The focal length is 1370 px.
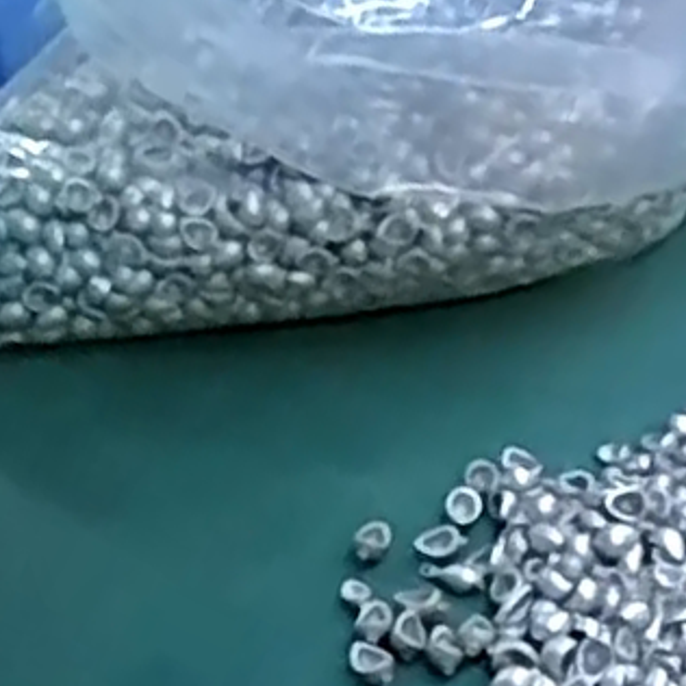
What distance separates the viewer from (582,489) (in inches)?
16.08

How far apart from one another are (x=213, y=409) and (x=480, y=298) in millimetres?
106

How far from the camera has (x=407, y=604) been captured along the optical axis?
372mm

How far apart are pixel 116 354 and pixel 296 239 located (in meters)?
0.08

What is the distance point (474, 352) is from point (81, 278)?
0.441 ft

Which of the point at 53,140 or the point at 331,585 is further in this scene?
the point at 53,140

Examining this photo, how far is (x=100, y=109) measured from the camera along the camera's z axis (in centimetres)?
49.0

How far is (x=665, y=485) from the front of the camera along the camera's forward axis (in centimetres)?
40.4

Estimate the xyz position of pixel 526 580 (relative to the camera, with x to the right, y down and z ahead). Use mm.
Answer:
(51, 66, 378)

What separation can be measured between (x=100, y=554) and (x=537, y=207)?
0.18 metres

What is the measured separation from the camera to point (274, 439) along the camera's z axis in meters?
0.43

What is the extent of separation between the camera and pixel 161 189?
0.46 metres

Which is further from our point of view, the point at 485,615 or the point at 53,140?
the point at 53,140

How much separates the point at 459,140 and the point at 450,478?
0.366 ft

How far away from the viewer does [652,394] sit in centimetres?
44.6

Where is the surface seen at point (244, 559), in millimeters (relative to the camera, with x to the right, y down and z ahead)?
(-28, 61, 390)

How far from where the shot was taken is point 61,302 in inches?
18.33

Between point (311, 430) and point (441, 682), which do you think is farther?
point (311, 430)

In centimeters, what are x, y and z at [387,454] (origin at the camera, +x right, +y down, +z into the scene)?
(1.4, 3.5, 42.3)

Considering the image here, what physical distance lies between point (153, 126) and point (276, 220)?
0.189ft

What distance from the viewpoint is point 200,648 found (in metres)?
0.37
